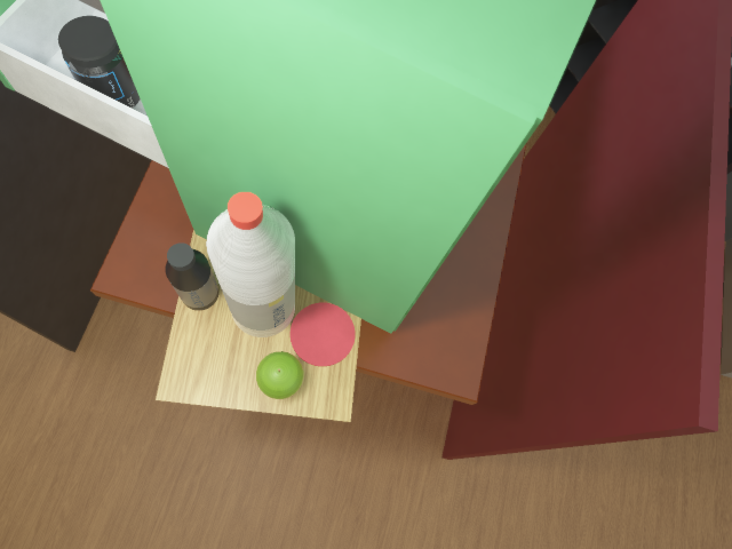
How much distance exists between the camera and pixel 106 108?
2.034ft

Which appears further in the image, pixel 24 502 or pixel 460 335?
pixel 24 502

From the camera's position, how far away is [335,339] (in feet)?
2.55

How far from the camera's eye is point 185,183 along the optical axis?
2.141 feet

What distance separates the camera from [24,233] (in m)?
1.12

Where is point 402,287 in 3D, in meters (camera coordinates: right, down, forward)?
(0.040, 0.015, 0.626)

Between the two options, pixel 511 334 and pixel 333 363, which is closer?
pixel 333 363

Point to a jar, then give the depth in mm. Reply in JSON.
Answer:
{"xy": [97, 58], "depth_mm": 611}

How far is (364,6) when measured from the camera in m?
0.34

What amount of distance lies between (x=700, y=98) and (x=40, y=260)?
4.081ft

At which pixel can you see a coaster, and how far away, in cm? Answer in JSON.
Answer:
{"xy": [323, 334], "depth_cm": 77.7}

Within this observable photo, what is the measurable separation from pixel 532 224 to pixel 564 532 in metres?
0.83

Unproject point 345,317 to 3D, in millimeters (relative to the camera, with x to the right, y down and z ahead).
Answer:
(-28, 60, 790)

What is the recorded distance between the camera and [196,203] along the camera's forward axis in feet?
2.28

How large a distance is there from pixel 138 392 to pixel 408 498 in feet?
2.50

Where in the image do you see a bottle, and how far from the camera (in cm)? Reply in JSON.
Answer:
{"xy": [254, 264], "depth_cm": 53.8}

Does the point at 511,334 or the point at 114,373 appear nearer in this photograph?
the point at 511,334

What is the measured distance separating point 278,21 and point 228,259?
251mm

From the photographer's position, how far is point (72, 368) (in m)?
1.48

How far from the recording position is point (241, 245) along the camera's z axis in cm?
52.1
